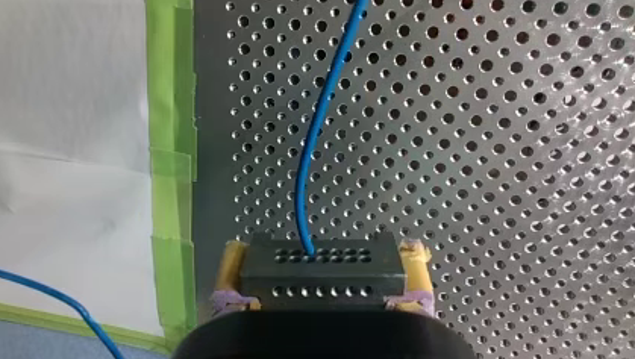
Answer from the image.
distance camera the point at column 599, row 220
~34.5 cm

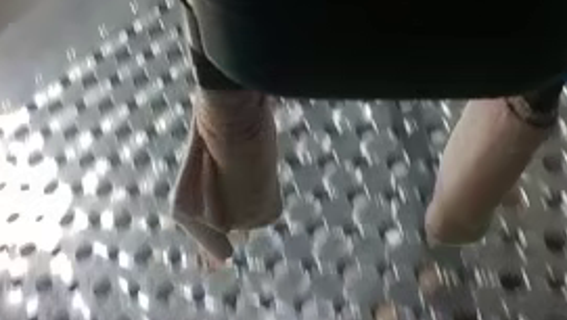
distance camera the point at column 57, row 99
~31.6 cm

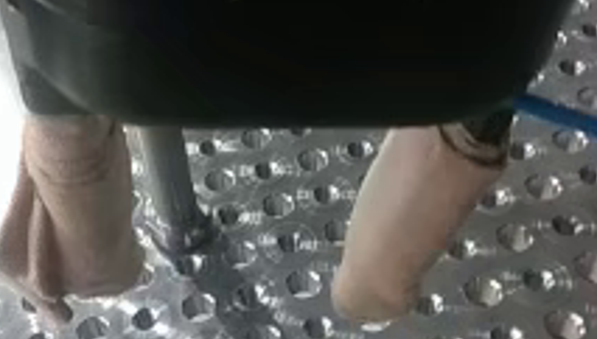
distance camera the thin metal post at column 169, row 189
~21.9 cm

